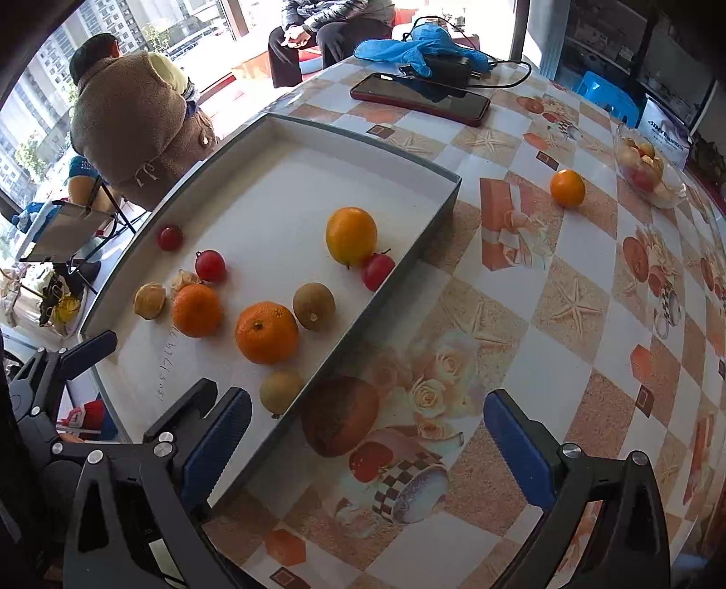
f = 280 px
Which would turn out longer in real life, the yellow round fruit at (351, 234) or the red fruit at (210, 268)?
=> the yellow round fruit
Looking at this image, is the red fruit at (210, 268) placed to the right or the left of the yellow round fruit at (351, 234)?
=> left
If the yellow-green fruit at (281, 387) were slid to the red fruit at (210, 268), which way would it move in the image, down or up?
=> up
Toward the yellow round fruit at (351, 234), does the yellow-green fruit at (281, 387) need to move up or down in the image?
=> up
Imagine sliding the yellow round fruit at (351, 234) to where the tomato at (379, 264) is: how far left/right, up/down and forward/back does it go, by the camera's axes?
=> right: 0.016 m / down: 0.018 m / forward: 0.002 m
